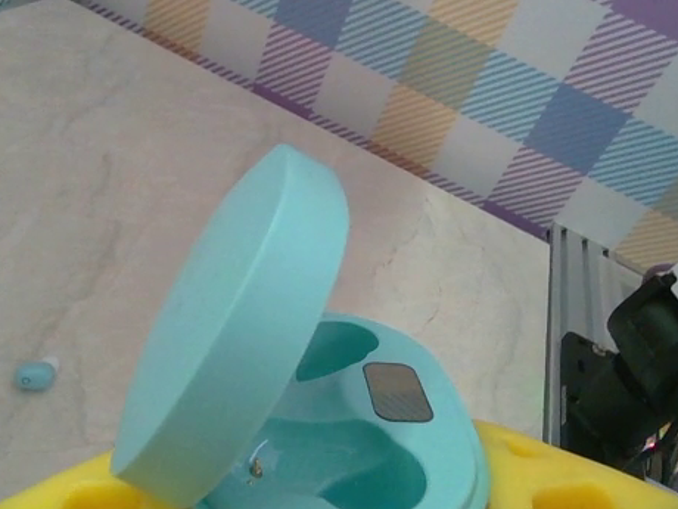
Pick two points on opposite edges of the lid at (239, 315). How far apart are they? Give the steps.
Real size ~ 4.1 cm
Edge pixels: (151, 493), (317, 162)
Apparent size = sqrt((317 - 151)**2 + (493 - 162)**2) = 370 px
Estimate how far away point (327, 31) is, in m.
0.722
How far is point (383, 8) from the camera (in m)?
0.686
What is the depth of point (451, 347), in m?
0.512
